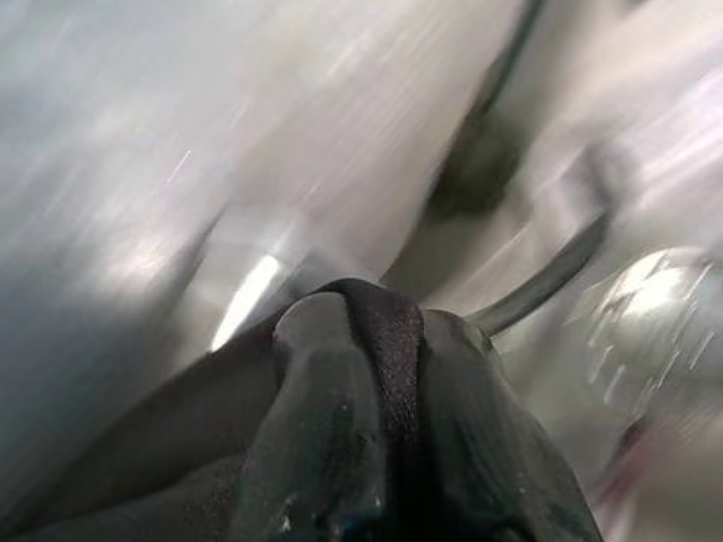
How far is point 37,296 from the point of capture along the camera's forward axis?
0.137m

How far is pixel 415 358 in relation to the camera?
82 mm

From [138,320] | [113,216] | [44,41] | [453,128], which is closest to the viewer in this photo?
[44,41]

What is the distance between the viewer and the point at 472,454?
0.064 m

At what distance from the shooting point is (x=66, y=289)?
143 mm

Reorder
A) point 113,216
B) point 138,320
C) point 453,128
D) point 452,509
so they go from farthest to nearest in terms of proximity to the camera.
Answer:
1. point 453,128
2. point 138,320
3. point 113,216
4. point 452,509

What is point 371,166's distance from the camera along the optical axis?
0.266 m

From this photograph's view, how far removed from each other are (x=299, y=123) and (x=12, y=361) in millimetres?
110

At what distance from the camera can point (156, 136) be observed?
0.144 metres

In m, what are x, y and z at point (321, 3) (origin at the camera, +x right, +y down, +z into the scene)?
(-0.012, -0.079, 0.174)

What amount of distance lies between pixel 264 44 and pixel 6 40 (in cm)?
7.3

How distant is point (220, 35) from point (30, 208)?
62 millimetres

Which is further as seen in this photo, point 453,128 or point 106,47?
point 453,128

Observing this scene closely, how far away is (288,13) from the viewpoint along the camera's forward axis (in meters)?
0.164

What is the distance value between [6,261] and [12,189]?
0.017 meters

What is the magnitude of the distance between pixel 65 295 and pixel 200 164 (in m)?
0.050

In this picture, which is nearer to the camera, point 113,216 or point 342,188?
point 113,216

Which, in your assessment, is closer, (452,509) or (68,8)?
(452,509)

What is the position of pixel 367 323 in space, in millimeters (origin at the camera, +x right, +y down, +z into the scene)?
(1, 8, 88)

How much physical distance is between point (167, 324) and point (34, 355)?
47 mm

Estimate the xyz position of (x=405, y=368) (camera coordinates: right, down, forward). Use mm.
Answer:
(6, 13, 80)

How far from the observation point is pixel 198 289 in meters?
0.192

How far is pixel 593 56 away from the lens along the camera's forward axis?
0.471 m
